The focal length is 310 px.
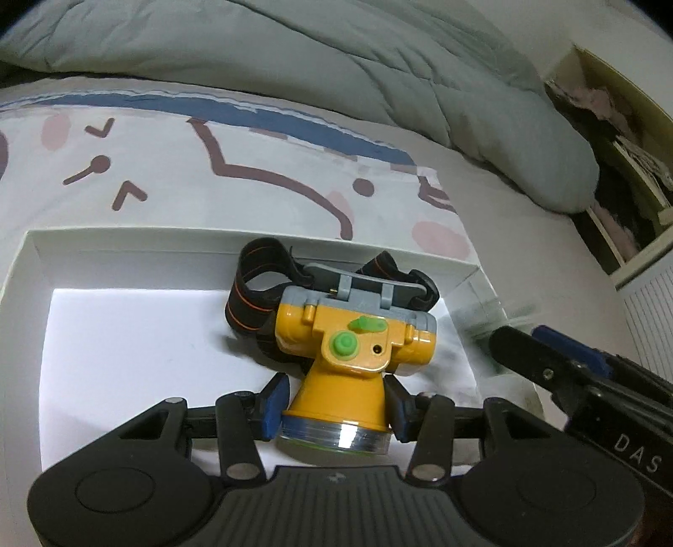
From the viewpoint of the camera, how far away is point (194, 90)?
0.29m

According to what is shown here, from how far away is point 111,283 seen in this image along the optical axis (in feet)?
0.47

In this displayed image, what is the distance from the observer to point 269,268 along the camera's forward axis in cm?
14.6

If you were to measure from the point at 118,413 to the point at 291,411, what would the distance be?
0.300 feet

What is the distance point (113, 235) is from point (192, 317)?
0.07 metres

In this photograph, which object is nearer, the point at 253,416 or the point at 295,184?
the point at 253,416

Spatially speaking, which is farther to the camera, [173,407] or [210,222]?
[210,222]

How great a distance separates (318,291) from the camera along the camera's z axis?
0.13 meters

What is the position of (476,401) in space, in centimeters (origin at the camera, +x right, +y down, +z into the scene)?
(11.5, 7.7, 23.1)

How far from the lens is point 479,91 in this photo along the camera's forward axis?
1.573 feet

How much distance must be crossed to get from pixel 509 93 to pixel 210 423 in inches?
36.43

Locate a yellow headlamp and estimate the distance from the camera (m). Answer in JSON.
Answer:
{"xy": [353, 349], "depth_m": 0.114}

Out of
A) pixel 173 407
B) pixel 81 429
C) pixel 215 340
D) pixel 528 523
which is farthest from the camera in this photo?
pixel 215 340

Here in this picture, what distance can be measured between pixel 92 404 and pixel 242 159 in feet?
0.69

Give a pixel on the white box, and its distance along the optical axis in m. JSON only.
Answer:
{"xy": [126, 240], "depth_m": 0.129}

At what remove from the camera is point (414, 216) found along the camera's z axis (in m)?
0.31

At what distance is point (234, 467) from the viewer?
62mm

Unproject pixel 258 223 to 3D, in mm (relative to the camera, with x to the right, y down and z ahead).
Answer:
(-57, -61, 220)

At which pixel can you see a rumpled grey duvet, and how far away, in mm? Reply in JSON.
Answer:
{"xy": [337, 51], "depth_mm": 355}

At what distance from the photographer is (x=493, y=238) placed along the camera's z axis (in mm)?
434
